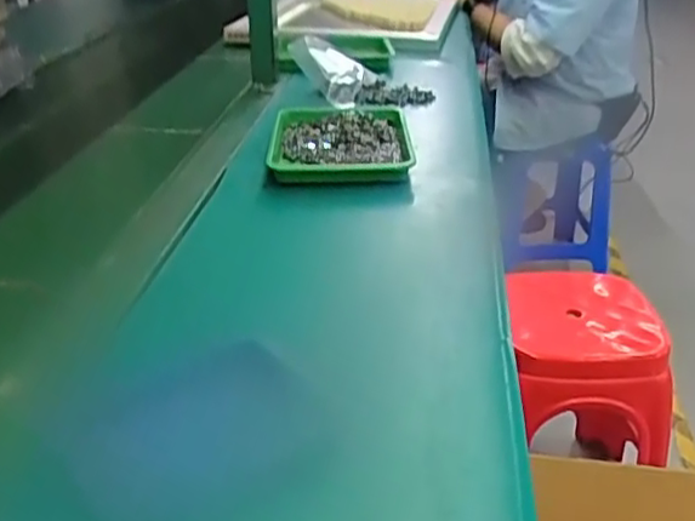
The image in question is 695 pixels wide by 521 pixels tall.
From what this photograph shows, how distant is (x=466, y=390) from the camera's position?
1.700ft

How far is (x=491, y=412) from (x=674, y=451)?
1.160 metres

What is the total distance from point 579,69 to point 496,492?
5.068 ft

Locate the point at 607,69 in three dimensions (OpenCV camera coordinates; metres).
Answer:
(0.630, -0.464, 1.806)

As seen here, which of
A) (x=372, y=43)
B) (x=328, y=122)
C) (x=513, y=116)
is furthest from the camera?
(x=513, y=116)

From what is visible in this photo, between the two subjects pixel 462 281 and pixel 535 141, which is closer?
pixel 462 281

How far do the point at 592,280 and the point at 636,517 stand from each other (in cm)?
41.5

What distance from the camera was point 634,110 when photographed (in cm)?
209.2

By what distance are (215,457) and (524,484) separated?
0.604ft

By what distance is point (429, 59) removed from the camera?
1.293 m

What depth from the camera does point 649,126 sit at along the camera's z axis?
2115 millimetres

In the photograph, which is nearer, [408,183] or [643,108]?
[408,183]

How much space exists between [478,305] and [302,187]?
0.275 m

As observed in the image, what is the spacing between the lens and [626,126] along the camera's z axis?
210.9 cm

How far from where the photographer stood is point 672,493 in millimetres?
1017

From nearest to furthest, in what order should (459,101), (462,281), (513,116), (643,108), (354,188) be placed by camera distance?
(462,281) → (354,188) → (459,101) → (513,116) → (643,108)

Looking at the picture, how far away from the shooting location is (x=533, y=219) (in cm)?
226.5

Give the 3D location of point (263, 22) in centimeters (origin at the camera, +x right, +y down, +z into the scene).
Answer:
(-12.4, -35.3, 110.1)

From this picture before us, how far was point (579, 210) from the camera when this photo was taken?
7.417 feet

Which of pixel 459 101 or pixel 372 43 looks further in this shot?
pixel 372 43

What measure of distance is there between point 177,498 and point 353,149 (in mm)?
549

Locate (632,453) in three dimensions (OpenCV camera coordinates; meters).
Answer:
(0.553, 0.375, 1.442)

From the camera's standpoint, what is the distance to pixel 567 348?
1112 millimetres
